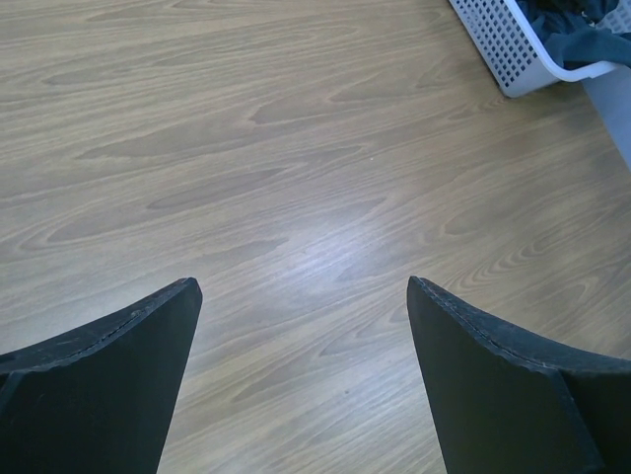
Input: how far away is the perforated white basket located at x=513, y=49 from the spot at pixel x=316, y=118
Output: 28.0 centimetres
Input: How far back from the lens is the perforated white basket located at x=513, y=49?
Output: 50.6 centimetres
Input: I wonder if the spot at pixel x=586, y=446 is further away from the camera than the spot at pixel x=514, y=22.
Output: nope
